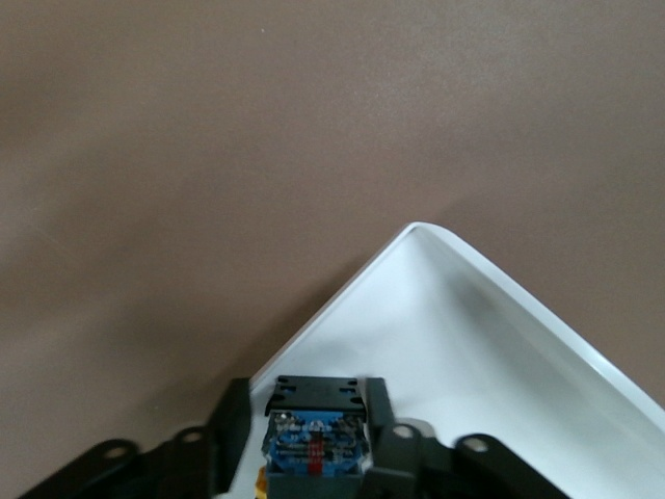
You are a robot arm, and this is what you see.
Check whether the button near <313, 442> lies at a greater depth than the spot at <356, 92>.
No

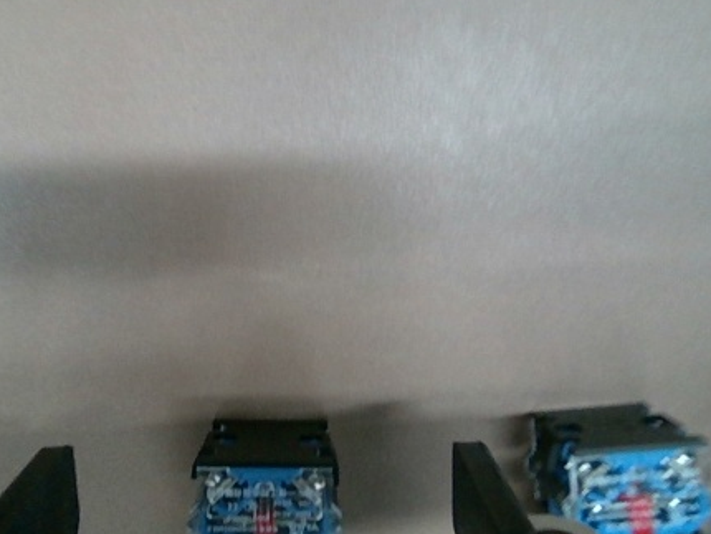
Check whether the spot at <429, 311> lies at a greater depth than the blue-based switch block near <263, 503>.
Yes

